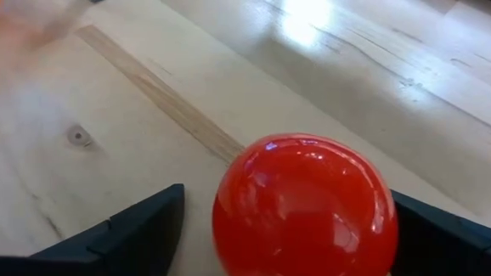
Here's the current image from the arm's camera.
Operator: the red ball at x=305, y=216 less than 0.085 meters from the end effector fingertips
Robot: yes
